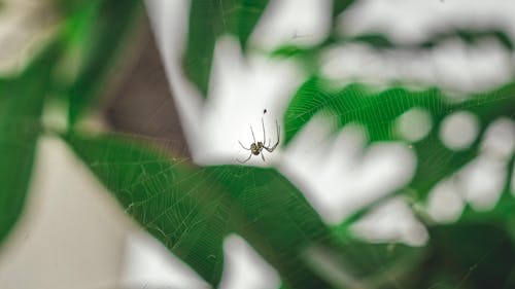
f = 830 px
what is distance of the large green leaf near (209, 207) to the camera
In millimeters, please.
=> The camera is 392 mm from the large green leaf near (209, 207).
